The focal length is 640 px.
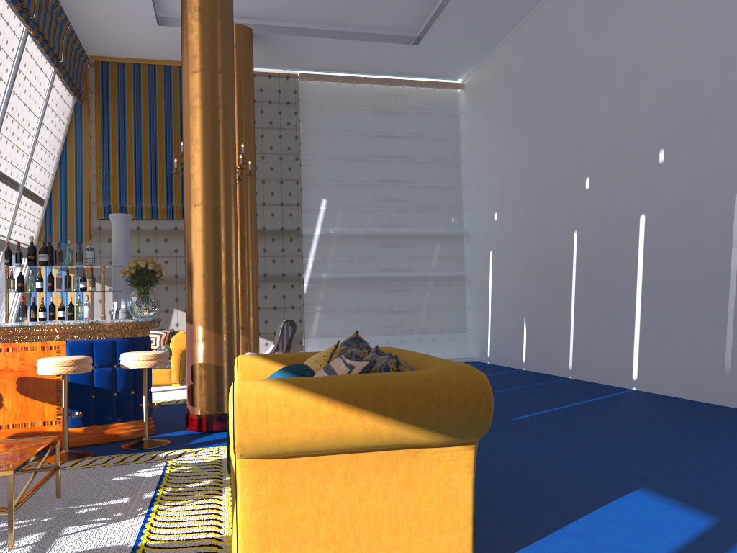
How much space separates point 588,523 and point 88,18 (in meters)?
10.5

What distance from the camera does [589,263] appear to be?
8.88 m

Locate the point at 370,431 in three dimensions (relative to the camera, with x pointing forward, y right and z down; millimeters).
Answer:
(2333, -43, 542)

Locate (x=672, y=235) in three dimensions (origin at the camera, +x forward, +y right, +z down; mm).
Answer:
(7238, 3291, -538)

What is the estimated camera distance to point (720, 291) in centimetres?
656

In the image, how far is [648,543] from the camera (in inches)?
113

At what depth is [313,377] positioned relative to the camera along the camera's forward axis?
2417 mm

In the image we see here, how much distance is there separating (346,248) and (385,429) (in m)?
10.3

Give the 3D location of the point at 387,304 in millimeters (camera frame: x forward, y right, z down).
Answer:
(12696, 106, 416)

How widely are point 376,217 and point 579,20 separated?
5269mm

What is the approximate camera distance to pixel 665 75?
7.31 meters

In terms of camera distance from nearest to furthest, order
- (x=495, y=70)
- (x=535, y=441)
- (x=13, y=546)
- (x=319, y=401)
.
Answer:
(x=319, y=401), (x=13, y=546), (x=535, y=441), (x=495, y=70)

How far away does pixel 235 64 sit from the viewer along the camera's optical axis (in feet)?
34.7

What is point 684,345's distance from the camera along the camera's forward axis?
7088 millimetres

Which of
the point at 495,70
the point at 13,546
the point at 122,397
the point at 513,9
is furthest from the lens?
the point at 495,70

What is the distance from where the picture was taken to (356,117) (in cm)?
1273

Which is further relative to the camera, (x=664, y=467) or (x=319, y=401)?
(x=664, y=467)

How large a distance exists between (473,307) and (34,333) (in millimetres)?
9106

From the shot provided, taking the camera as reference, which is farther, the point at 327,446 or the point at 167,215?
the point at 167,215

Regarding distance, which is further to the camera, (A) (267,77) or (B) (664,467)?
(A) (267,77)

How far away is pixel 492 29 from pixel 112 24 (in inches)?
248

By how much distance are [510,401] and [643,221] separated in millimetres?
2734

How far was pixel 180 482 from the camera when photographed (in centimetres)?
412
